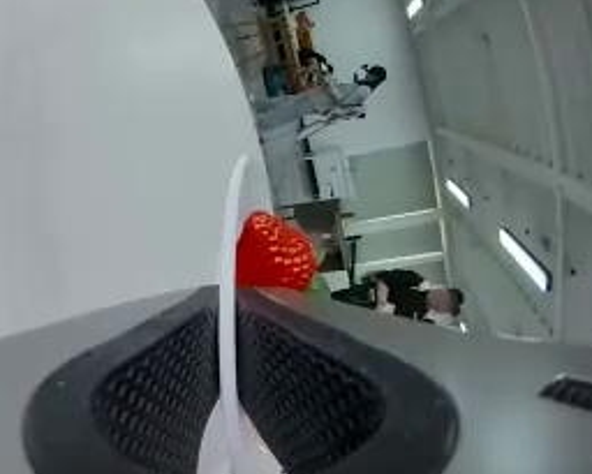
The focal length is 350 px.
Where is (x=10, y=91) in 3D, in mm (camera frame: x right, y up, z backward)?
(-130, 59, -116)

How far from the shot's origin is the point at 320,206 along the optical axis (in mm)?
4143

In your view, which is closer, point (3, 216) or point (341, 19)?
point (3, 216)

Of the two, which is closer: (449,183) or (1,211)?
(1,211)

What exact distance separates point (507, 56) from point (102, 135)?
158.50 inches

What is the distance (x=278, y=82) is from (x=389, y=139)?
187.4 cm

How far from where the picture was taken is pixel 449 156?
5.337 m

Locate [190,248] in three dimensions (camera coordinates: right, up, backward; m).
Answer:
(-0.084, -0.012, -0.282)

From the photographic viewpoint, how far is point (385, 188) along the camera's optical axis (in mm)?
5257

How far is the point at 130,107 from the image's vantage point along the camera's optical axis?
213 mm

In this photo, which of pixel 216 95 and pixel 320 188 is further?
pixel 320 188

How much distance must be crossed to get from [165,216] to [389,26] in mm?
5404

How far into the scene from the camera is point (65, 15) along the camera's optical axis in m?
0.145

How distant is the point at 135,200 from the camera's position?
21.5cm

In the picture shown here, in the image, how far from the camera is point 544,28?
2253 mm

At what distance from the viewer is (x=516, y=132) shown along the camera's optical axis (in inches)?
135.12

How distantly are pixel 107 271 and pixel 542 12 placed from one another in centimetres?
334.3
